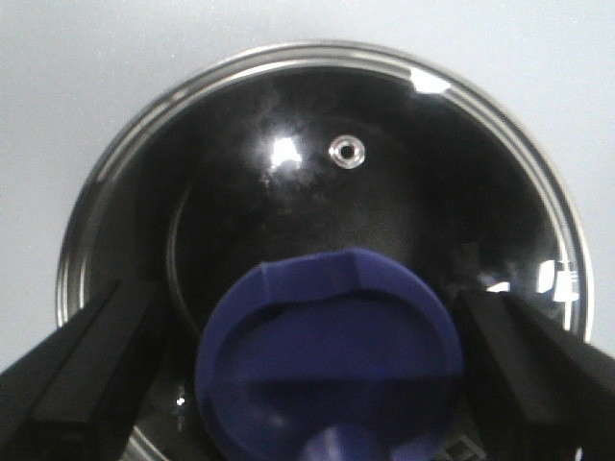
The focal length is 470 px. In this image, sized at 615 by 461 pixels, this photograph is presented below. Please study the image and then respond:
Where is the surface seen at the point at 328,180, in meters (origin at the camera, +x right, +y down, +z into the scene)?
(0.010, -0.014, 0.234)

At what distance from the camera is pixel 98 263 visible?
0.159 metres

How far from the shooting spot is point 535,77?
0.775 feet

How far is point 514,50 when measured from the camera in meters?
0.235

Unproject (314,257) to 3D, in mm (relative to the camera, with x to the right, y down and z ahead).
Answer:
(1, 11, 103)

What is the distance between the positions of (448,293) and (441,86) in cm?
11.7

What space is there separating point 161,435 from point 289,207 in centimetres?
11.3

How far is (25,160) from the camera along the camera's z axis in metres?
0.242

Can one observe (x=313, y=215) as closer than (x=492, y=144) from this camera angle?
No

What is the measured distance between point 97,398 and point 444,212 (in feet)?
0.613

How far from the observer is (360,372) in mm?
105

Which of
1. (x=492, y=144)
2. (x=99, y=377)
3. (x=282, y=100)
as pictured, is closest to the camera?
(x=99, y=377)

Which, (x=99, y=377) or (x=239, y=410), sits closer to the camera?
(x=99, y=377)

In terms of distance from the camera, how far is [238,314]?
0.103 metres

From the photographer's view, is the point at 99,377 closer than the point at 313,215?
Yes

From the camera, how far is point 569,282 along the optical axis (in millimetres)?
152

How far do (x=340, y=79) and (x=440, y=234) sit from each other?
0.362 feet

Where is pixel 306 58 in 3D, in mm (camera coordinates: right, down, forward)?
(-1, -47, 148)

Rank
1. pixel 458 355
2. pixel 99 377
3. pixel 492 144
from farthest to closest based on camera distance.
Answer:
pixel 492 144 → pixel 458 355 → pixel 99 377

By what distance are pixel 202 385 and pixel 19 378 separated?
0.039 meters

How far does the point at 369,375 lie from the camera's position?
10.5 centimetres

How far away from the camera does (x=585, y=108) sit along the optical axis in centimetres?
23.8
